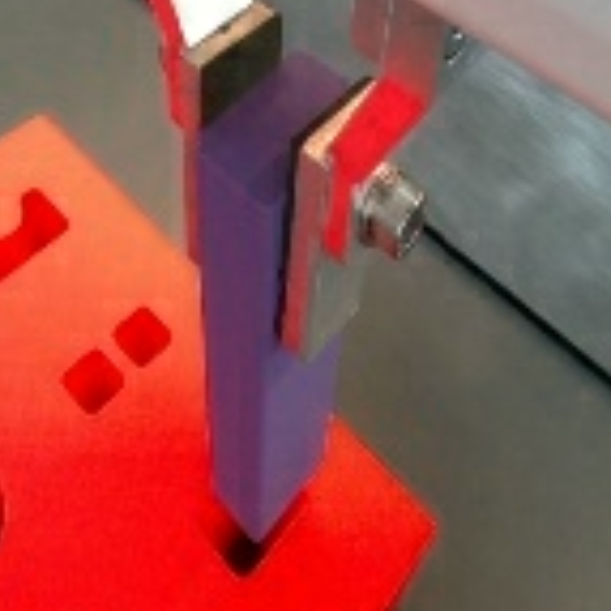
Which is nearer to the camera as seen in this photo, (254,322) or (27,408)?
(254,322)

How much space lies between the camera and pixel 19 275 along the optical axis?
26.0 cm

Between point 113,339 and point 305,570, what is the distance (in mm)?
99

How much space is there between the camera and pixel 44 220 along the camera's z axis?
0.945ft

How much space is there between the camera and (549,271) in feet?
1.206

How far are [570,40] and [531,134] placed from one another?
0.318 meters

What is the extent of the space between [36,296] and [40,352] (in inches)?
0.84

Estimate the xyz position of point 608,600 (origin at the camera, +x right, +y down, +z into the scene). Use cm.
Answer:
(12.9, 9.5, 29.3)

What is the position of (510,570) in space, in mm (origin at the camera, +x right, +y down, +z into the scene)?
(88, 86, 291)

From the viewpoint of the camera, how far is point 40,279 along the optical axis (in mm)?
261

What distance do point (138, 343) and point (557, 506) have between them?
0.196m

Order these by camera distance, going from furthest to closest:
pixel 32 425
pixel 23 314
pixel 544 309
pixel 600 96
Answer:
pixel 544 309
pixel 23 314
pixel 32 425
pixel 600 96

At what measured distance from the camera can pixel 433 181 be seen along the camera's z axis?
391 millimetres

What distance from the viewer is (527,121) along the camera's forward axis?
0.378m

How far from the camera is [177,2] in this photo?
0.124 meters

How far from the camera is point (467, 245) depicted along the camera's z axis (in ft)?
1.252

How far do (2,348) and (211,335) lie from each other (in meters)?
0.122

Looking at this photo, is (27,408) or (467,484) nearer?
(27,408)

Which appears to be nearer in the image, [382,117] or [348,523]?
[382,117]

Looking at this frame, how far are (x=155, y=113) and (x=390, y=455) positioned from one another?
0.210 metres

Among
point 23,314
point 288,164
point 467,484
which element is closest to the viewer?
point 288,164

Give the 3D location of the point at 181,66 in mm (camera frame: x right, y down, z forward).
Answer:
(-24, -34, 130)

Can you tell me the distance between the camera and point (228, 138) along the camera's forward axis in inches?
5.23
